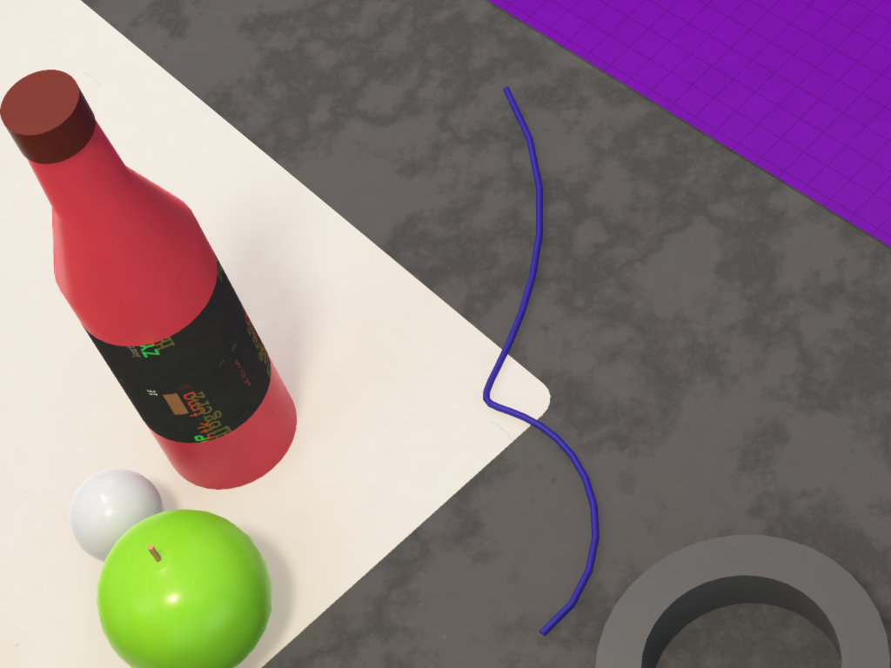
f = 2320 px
required jaw opening for the ball at 110,509 (cm) ... 4
point-to-point distance the ball at 110,509–the bottle at 151,294 (cm) ... 12
distance camera to the ball at 110,509 (cm) ... 96
